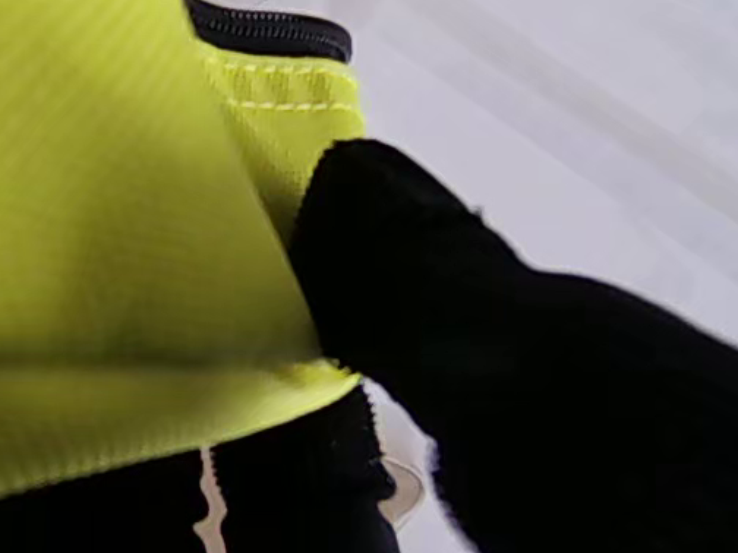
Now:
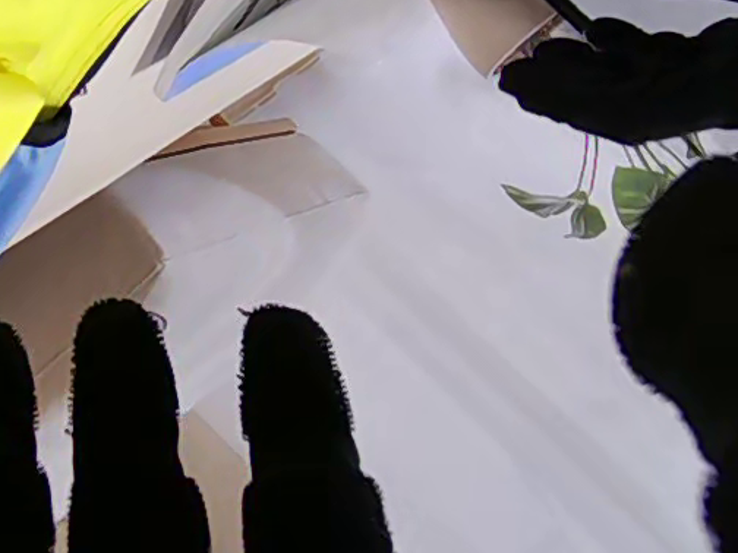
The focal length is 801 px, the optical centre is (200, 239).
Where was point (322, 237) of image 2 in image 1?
out of view
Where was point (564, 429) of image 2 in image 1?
[674, 154]
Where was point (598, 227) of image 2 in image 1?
out of view
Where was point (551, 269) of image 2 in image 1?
out of view
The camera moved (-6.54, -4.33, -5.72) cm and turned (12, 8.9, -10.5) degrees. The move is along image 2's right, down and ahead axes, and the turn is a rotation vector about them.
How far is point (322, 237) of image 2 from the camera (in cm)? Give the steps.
Match in image 1: out of view, so can't triangulate
Depth by eye ~ 72.6 cm
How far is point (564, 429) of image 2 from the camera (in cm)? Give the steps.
Match in image 1: (674, 154)
Lens distortion: small
Corrected for the turn = (674, 154) rotated by (-12, -8.9, 10.5) degrees = (515, 393)
Shift in x = 515 - 564 = -49 px
Pixels from centre = 515 - 200 = 315 px
Depth = (focal length * move right - pixels from centre * move ahead) / shift = (801 * (-6.54) - 315 * (-5.72)) / (-49) = (-5238.54 - (-1801.8)) / (-49) = -3436.74 / (-49) = 70.1 cm
